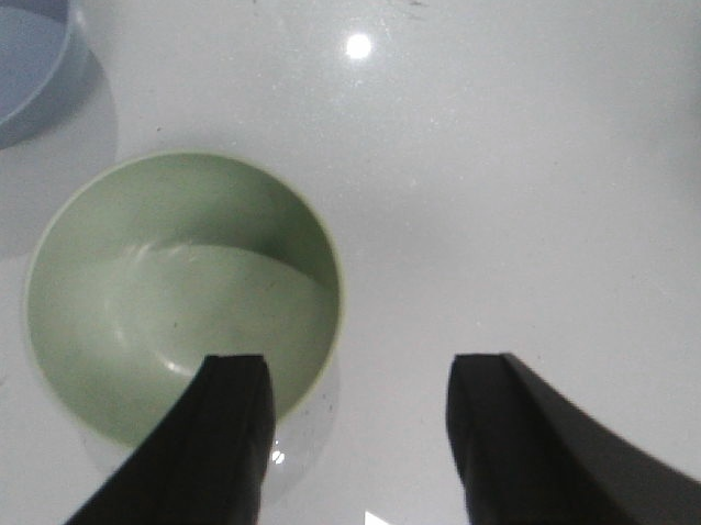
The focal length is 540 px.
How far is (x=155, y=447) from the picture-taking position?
86mm

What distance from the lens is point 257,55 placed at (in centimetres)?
30.3

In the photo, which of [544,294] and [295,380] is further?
[544,294]

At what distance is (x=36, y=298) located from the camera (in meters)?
0.227

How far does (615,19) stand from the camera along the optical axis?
0.311 metres

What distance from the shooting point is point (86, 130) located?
293mm

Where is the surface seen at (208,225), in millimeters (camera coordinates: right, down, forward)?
(-73, -19, 276)

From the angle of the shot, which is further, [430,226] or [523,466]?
[430,226]

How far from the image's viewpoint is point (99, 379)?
24.6 cm

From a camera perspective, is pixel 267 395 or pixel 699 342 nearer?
pixel 267 395

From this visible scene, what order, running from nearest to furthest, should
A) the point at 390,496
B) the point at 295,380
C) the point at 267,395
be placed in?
1. the point at 267,395
2. the point at 295,380
3. the point at 390,496

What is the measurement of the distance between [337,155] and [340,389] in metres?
0.125

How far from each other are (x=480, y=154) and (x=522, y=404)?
0.730 ft

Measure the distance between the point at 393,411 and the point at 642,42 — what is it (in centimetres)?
25.0

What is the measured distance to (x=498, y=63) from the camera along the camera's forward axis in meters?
0.306

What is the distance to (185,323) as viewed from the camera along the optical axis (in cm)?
27.7

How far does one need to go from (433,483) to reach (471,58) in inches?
9.03

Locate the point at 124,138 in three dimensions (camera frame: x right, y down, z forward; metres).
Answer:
(-0.123, -0.067, 0.293)

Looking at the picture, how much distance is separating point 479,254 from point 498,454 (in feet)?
0.695

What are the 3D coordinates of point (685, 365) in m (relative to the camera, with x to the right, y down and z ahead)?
(0.173, 0.053, 0.285)

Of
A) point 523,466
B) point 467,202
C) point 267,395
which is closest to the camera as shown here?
point 523,466

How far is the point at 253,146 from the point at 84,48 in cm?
9.7

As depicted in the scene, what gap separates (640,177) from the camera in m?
0.299
